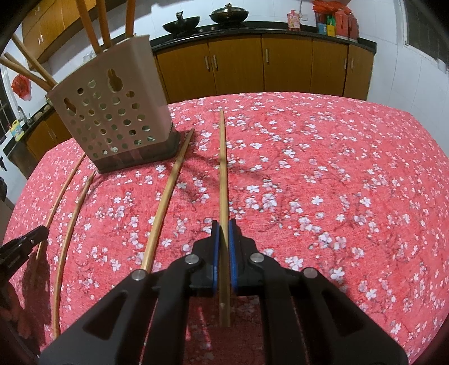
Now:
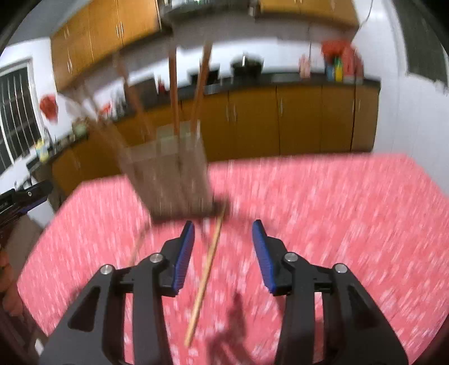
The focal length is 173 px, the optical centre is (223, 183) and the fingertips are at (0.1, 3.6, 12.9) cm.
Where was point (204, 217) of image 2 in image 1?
[160, 161]
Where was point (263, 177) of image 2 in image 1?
[242, 111]
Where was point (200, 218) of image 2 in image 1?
[154, 163]
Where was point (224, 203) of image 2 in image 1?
[187, 141]
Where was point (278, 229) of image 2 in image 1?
[264, 169]
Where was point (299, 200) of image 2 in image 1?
[292, 137]
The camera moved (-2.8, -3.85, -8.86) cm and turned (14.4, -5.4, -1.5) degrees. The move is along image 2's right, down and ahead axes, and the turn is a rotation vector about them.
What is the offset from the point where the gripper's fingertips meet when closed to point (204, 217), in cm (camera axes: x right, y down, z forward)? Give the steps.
Same point in image 1: (160, 161)
Lens distortion: too large to triangulate
Depth ≈ 28.8 cm
Right of the camera = (x - centre x) × depth / focal length = (204 - 223) × 28.8 / 173 = -3.2 cm
Down from the camera = (y - centre y) × depth / focal length = (217 - 183) × 28.8 / 173 = 5.7 cm
From the fingertips = (right, down, depth) - fingertips = (-3.2, 5.7, 28.8) - (0.1, 3.6, 12.9) = (-3.3, 2.1, 15.9) cm
Is that point where the fingertips would close? no
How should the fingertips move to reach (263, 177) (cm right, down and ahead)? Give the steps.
Same point in image 1: (242, 111)
Lens distortion: too large to triangulate
Depth ≈ 37.6 cm
Right of the camera = (x - centre x) × depth / focal length = (263 - 223) × 37.6 / 173 = 8.7 cm
Down from the camera = (y - centre y) × depth / focal length = (177 - 183) × 37.6 / 173 = -1.3 cm
From the fingertips = (right, down, depth) - fingertips = (8.7, -1.3, 37.6) - (0.1, 3.6, 12.9) = (8.6, -4.9, 24.7) cm
Is that point where the fingertips would close? no
